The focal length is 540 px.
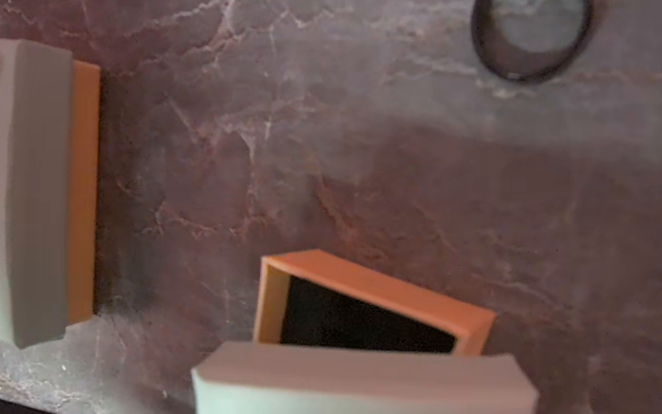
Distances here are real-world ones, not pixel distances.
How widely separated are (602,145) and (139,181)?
12.8 cm

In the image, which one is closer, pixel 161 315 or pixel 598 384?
pixel 598 384

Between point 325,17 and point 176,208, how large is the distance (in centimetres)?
6.7

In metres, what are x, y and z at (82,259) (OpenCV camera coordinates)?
(-0.080, 0.017, 0.172)

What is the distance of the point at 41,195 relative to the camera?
15.6 cm

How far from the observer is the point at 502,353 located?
0.398 feet

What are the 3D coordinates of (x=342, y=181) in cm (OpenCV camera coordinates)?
(0.3, -0.5, 13.9)

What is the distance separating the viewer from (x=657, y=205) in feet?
0.355

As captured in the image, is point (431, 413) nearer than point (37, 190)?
Yes

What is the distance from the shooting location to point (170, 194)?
163 mm

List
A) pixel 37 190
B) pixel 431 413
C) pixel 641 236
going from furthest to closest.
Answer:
1. pixel 37 190
2. pixel 641 236
3. pixel 431 413

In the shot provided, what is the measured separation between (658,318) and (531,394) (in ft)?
0.168

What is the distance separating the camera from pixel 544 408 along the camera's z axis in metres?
0.117

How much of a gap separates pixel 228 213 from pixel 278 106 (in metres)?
0.032

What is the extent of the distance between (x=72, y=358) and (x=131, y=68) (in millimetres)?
95

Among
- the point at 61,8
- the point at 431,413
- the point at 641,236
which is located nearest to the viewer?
the point at 431,413

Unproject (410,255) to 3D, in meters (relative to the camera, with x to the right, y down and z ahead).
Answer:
(0.020, 0.012, 0.131)

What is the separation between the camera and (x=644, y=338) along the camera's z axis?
0.357ft

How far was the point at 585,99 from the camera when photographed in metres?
0.114

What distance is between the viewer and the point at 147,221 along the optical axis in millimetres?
168

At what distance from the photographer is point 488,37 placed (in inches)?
4.83

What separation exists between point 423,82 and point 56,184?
108 millimetres

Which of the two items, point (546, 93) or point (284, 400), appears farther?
point (546, 93)
